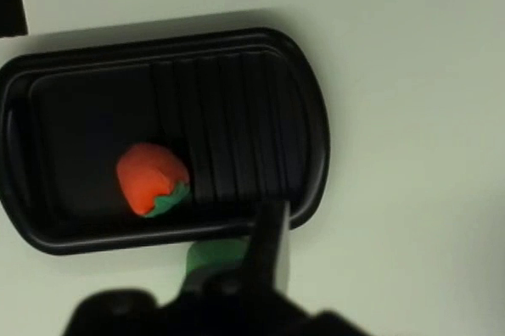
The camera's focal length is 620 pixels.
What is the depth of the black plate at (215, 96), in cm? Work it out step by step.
Real size: about 15.3 cm
Edge pixels: (146, 42), (170, 242)
Size in the image = sqrt((170 - 146)^2 + (242 - 42)^2) = 201 px
Depth = focal length * real size / size in the image = 620 * 15.3 / 201 = 47.2 cm
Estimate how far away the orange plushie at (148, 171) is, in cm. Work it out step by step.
Real size: about 5.4 cm
Edge pixels: (132, 146), (171, 207)
Size in the image = sqrt((171 - 132)^2 + (207 - 146)^2) = 72 px
Depth = focal length * real size / size in the image = 620 * 5.4 / 72 = 46.5 cm
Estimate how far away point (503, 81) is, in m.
0.477
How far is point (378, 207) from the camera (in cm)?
49.6
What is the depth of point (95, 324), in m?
0.102
